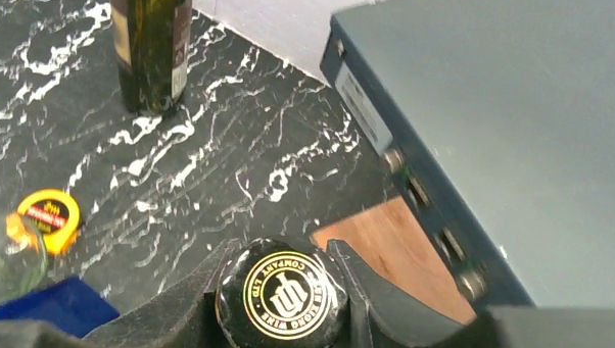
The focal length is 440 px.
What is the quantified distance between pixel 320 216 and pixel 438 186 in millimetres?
321

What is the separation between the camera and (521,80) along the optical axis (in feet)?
0.756

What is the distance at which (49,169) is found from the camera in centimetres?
45.3

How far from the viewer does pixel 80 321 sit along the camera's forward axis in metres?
0.330

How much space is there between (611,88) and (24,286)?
46.5 cm

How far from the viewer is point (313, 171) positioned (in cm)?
54.3

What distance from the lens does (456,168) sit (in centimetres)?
19.7

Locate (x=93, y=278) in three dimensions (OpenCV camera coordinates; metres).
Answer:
(-0.206, 0.100, 0.412)

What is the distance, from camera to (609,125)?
228 mm

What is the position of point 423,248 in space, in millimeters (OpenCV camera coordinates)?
(134, 87, 517)

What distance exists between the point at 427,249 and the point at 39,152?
44.4 centimetres

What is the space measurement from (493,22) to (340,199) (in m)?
0.316

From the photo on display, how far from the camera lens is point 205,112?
54.4cm

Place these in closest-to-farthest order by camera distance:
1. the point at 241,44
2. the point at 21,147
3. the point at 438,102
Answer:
the point at 438,102 → the point at 21,147 → the point at 241,44

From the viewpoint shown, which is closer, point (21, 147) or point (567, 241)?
point (567, 241)

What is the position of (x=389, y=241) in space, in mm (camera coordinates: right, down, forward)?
(94, 78, 509)

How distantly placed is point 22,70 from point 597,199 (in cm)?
56.6

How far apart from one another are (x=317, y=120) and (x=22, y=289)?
1.244 ft

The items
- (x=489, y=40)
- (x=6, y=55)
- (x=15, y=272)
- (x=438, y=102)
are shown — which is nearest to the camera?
(x=438, y=102)

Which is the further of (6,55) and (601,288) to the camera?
(6,55)

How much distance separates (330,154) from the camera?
564 millimetres

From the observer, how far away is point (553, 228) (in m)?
0.193
